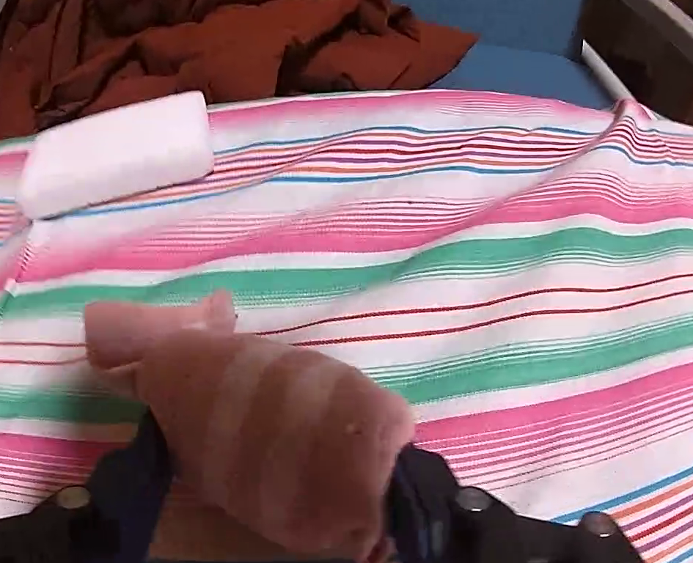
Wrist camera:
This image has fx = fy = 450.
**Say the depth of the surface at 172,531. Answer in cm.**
About 11.1 cm

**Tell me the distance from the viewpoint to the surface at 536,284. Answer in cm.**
About 15.4 cm

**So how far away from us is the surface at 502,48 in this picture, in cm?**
About 63.1 cm

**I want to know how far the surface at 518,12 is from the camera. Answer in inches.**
About 23.6 in

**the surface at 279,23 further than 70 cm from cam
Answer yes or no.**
No

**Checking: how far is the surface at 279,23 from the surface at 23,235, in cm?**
About 30.6 cm

